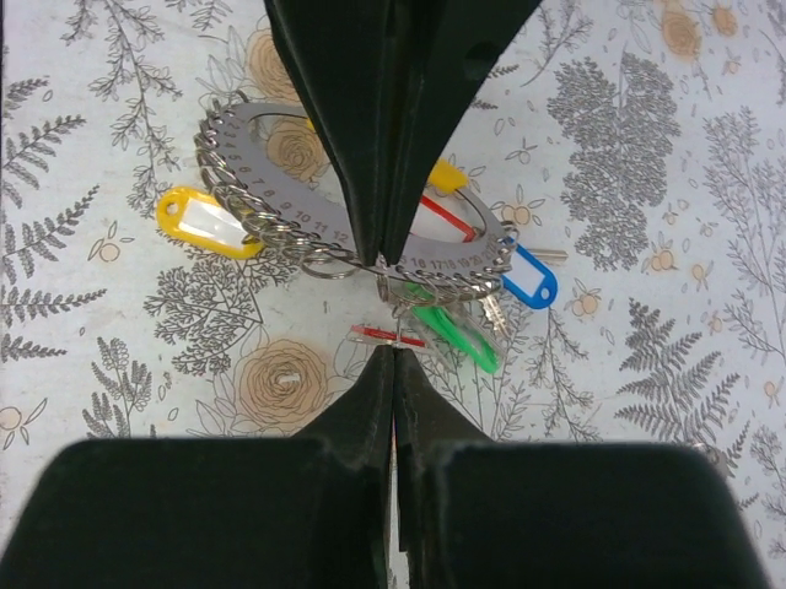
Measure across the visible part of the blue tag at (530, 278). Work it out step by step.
Real size ≈ 2.2 cm
Edge pixels: (516, 295), (543, 264)
Size in the image = √((543 - 516)² + (295 - 264)²) = 41 px
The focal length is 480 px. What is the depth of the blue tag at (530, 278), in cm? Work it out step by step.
Distance from the camera = focal length · real size / size in the image = 480 · 2.2 / 41 = 25.8 cm
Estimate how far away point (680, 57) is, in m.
0.288
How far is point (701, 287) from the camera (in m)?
0.280
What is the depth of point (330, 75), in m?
0.092
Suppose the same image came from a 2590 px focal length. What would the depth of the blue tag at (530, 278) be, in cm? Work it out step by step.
Distance from the camera = focal length · real size / size in the image = 2590 · 2.2 / 41 = 139.0 cm
